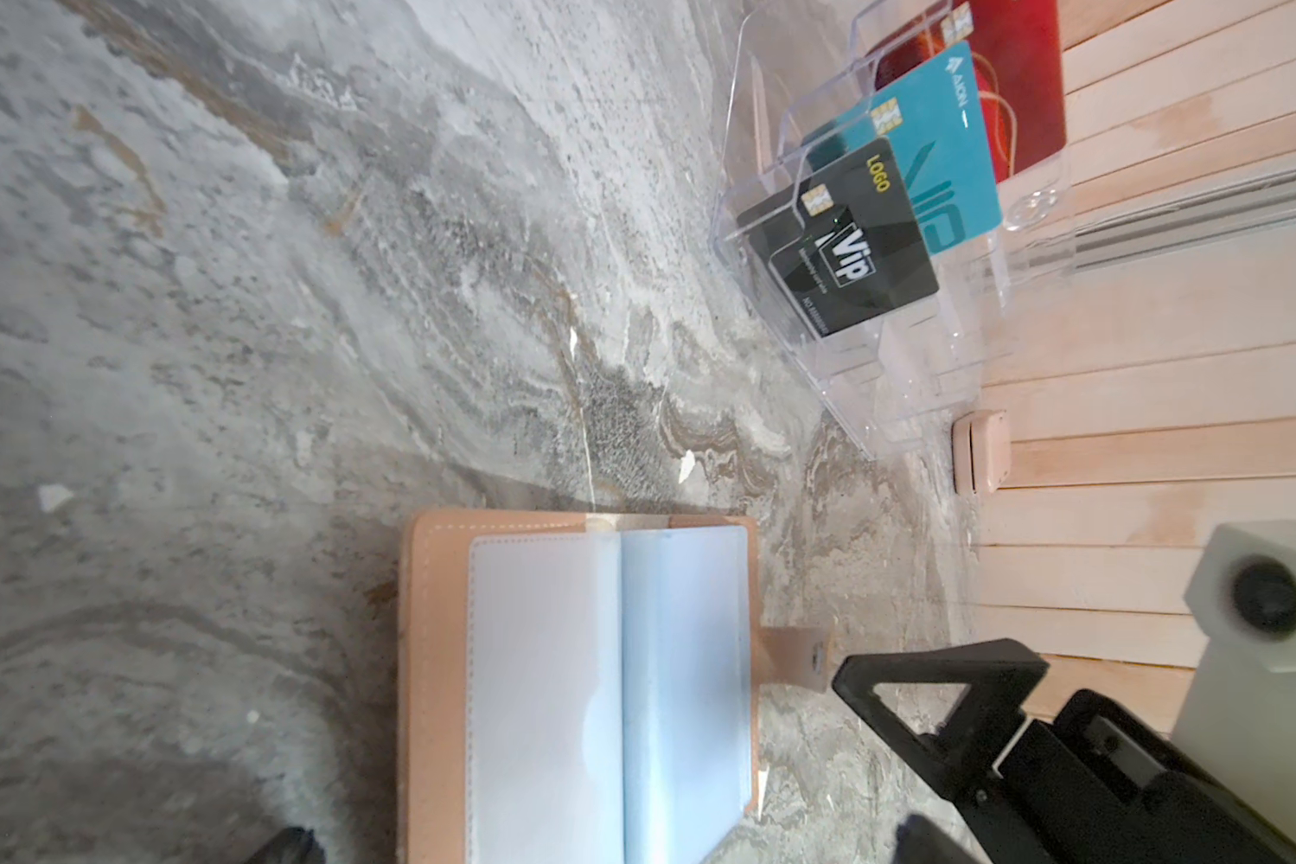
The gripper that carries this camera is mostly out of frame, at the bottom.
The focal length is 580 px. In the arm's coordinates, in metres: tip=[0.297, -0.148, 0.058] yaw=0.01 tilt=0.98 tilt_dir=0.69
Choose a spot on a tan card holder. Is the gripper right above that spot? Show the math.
Tan card holder: at (544, 748)
Where the gripper would land: (494, 800)
Offset right in the image ≈ 0.015 m
Offset up in the image ≈ 0.006 m
Image right, in the arm's axes = (cos(yaw), sin(yaw)) = (cos(0.01), sin(0.01)) = (1.000, 0.010)
Image up, in the arm's axes = (-sin(yaw), cos(yaw)) = (-0.010, 1.000)
Move = offset right * image right + offset up * image up = 0.015 * (1.000, 0.010) + 0.006 * (-0.010, 1.000) = (0.015, 0.006) m
Target = tip + move = (0.297, -0.148) + (0.015, 0.006) = (0.312, -0.142) m
Length of the move = sqrt(0.015^2 + 0.006^2) = 0.016 m
Lined up (within 0.02 m)? 0.016 < 0.02, so yes
